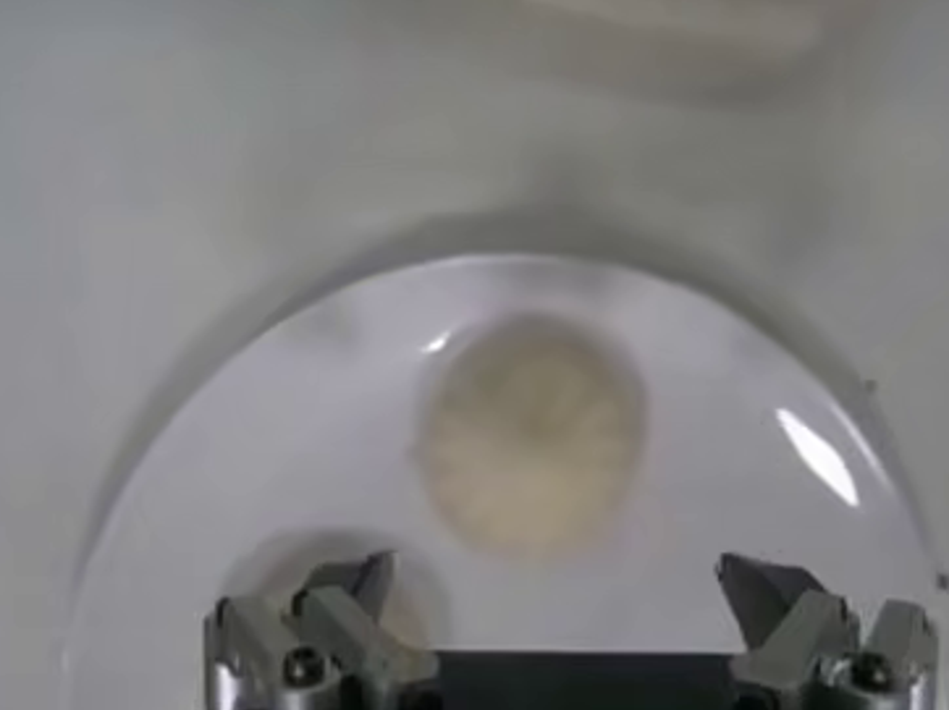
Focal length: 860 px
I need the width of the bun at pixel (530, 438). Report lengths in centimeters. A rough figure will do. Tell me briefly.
Side to side, the width of the bun at pixel (530, 438) is about 8 centimeters.
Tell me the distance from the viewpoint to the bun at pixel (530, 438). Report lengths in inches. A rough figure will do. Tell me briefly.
The bun at pixel (530, 438) has a depth from the camera of 12 inches.
